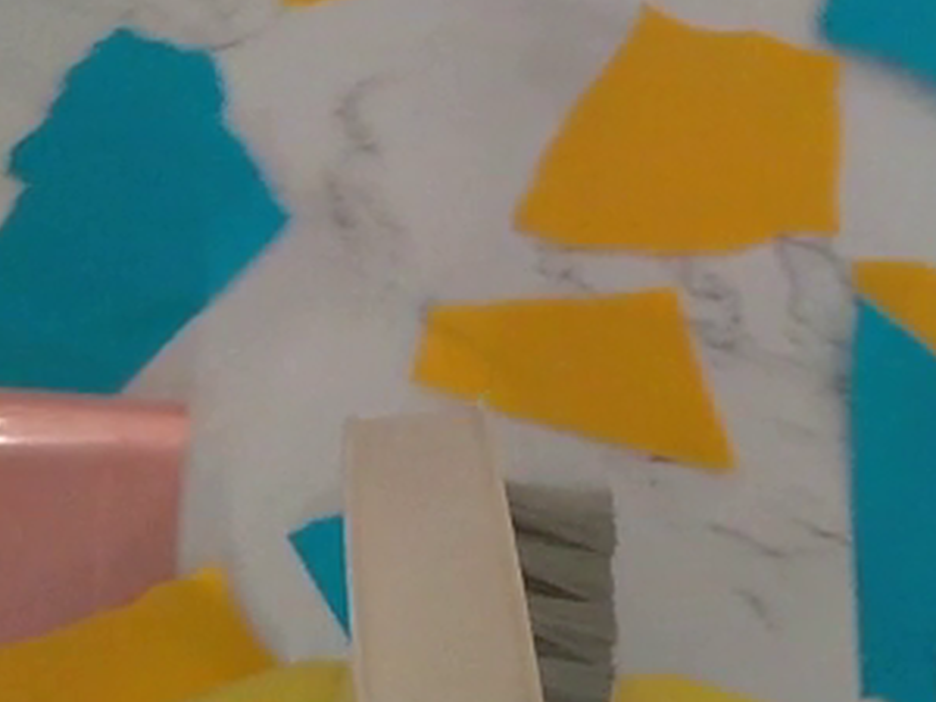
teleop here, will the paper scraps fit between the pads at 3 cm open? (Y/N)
N.
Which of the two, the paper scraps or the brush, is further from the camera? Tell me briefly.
Probably the paper scraps.
